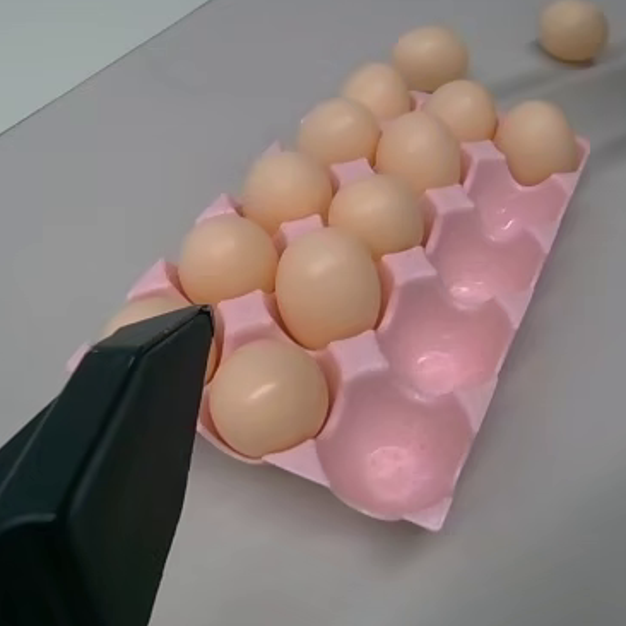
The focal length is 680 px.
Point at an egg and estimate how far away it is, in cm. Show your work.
Position in the image: (271, 392)
Endpoints: (210, 415), (324, 378)
Apparent size = sqrt((324 - 210)**2 + (415 - 378)**2) = 120 px
Actual size ~ 3.7 cm
Distance = focal length * actual size / apparent size = 680 * 3.7 / 120 = 21.0 cm
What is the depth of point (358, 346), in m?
0.226
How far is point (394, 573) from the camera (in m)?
0.204
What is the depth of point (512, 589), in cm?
20.2
